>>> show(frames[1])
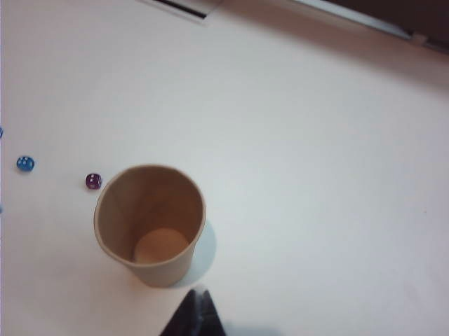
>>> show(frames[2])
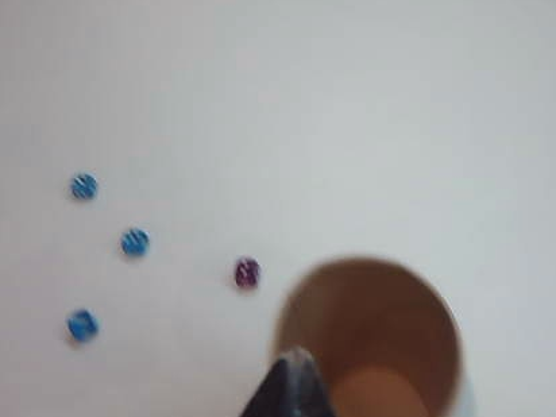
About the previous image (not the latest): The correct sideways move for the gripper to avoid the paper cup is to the right.
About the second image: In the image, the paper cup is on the right.
